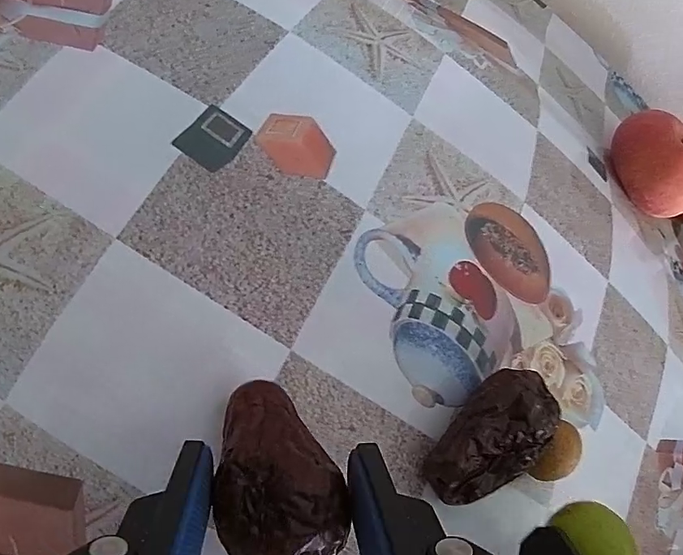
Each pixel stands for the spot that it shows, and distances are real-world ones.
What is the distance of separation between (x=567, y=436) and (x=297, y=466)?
12.0 cm

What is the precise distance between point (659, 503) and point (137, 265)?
29.1cm

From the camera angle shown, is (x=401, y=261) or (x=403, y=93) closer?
(x=401, y=261)

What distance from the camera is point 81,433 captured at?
121 mm

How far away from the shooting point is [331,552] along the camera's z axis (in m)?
0.105

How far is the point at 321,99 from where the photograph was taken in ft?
0.649

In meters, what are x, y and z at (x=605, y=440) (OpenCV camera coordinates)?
(0.133, 0.076, 0.213)

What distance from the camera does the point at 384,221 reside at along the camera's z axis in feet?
0.625

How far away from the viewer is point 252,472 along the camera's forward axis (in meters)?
0.106

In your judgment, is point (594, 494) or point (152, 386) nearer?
point (152, 386)

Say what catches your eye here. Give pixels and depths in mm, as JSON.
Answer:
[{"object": "dark wrinkled fruit", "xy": [279, 483], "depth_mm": 105}]

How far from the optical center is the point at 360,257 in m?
0.180

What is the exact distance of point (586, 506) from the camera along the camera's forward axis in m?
0.144

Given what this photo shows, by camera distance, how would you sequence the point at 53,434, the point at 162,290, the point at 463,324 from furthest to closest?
1. the point at 463,324
2. the point at 162,290
3. the point at 53,434

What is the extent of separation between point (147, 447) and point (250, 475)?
0.041 m

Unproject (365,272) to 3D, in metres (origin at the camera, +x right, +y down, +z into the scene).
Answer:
(0.009, -0.002, 0.179)

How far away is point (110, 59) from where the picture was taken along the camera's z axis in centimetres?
16.3

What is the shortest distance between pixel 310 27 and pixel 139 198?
4.74 inches
